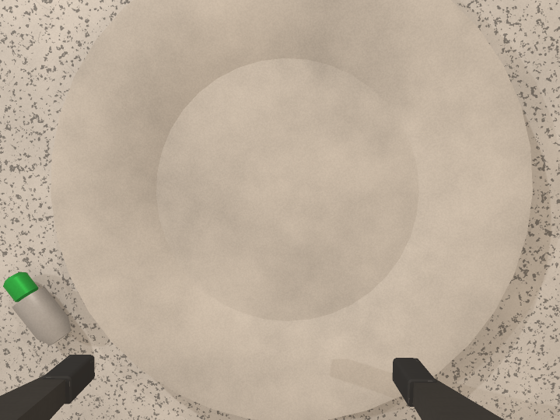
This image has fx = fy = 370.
Query: Roughly how far is the plate seen at (291, 195) from the plug seen at (37, 309) in the actual scene, in centimetres?
Result: 14.6
Query: Estimate the distance between the camera and the plug seen at (37, 309). I need it in centimetres.
Result: 19.6
Query: What is the depth value of the plate seen at (291, 195), in centimetres?
Result: 19.7
